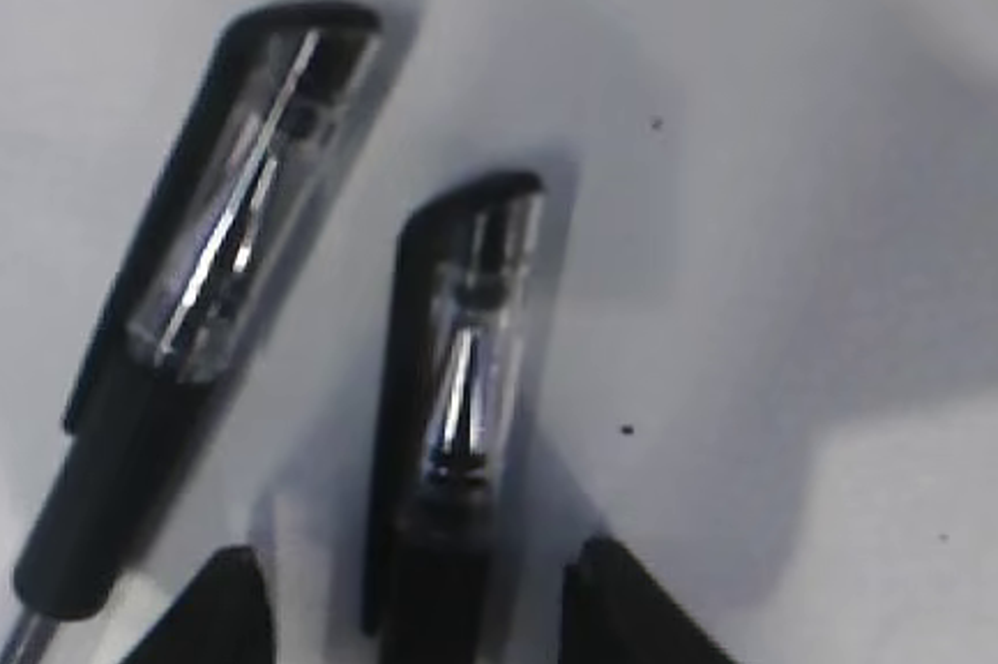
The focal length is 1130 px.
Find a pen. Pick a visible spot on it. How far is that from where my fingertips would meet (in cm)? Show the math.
Where the fingertips would meet: at (410, 577), depth ≈ 12.1 cm
Pen: at (452, 353), depth ≈ 10.5 cm
Ahead = object depth − fingertip depth = 10.5 − 12.1 = -1.6 cm
Right of the fingertips ≈ 0.4 cm
Down from the fingertips ≈ -2.4 cm
Total distance = √(ahead² + right² + down²) = √((-1.6)² + 0.4² + (-2.4)²) = 2.9 cm
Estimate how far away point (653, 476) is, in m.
0.12
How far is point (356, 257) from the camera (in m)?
0.11
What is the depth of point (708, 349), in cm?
11.1
